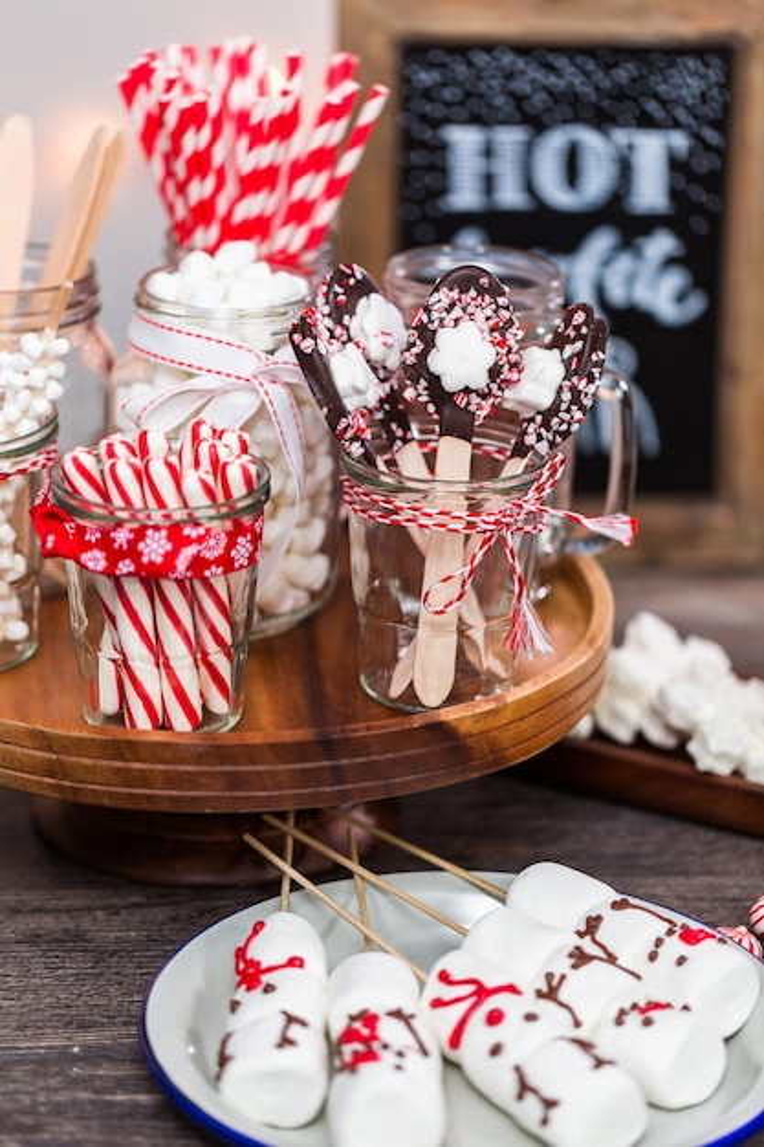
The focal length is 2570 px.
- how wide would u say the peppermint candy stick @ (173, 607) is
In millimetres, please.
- 13 mm, roughly.
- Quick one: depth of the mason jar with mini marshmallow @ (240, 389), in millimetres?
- I'd estimate 947 mm.
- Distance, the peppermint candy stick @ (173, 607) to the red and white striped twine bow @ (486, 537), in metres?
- About 0.113 m.
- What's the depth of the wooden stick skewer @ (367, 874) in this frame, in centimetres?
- It's roughly 90.6 cm from the lens.
